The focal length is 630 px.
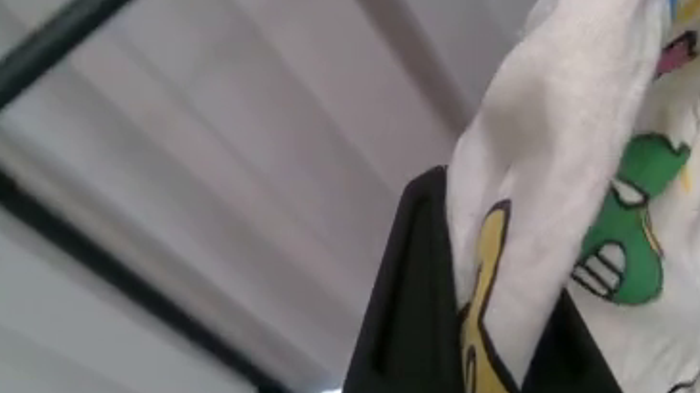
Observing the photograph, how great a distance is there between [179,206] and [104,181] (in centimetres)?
11.5

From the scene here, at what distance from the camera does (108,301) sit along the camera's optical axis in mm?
972

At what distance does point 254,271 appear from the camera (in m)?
1.089

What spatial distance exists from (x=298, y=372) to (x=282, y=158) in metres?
0.474

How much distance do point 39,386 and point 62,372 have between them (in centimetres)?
3.7

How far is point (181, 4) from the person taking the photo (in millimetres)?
847

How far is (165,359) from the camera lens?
3.505 feet

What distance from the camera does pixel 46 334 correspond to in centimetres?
95.4

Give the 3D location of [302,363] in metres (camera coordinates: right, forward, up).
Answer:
(-0.092, 1.248, -0.332)

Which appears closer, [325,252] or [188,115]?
[188,115]

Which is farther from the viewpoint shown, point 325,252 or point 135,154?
point 325,252

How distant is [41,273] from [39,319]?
78 mm

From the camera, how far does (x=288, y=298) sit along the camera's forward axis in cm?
115.0

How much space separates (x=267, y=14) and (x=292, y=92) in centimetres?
12.7

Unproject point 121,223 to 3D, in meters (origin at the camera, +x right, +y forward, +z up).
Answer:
(-0.333, 0.947, -0.040)

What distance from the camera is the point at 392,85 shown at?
1.062m

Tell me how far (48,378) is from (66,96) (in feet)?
1.465

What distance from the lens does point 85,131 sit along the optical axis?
0.865 meters

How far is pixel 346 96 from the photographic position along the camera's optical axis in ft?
3.369

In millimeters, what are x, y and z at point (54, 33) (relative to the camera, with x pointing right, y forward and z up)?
(-175, 387, 98)
